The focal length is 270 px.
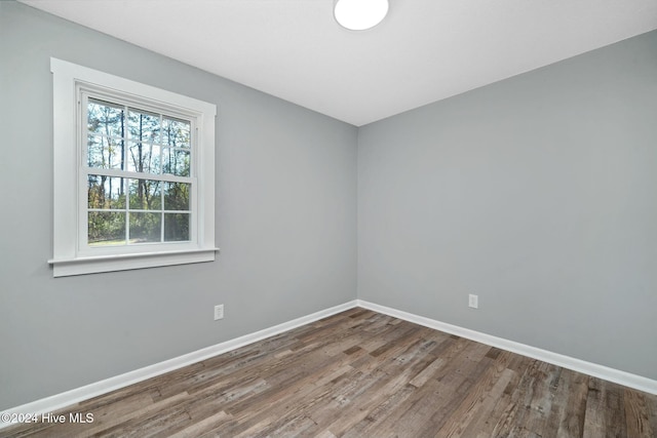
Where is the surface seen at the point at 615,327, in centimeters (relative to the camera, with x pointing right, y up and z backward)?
(214, -81, -201)

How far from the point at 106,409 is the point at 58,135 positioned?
176cm

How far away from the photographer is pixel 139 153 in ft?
6.88

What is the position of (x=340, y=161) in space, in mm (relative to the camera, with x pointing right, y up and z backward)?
(154, 751, -3514)

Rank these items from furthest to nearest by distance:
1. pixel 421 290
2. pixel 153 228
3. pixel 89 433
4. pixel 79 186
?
pixel 421 290 > pixel 153 228 > pixel 79 186 > pixel 89 433

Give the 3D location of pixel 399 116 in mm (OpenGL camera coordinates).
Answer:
(874, 1258, -3299)

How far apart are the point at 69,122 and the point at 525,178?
3516 millimetres

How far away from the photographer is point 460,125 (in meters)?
2.80

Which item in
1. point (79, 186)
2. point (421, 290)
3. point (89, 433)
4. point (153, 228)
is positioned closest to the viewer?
point (89, 433)

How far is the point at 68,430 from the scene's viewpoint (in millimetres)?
1522

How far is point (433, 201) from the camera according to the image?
118 inches

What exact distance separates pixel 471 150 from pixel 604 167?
989 mm

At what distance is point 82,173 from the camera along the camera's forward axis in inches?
72.7

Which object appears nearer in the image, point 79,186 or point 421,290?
point 79,186

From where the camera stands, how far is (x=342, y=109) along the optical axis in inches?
125

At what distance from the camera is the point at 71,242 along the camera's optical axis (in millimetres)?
1760

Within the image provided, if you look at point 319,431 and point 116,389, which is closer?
point 319,431

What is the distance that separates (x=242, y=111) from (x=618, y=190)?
3144 mm

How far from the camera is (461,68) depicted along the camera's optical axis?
2.32 m

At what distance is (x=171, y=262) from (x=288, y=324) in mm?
1389

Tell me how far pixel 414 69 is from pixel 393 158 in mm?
1157

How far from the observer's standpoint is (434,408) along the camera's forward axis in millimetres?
1729
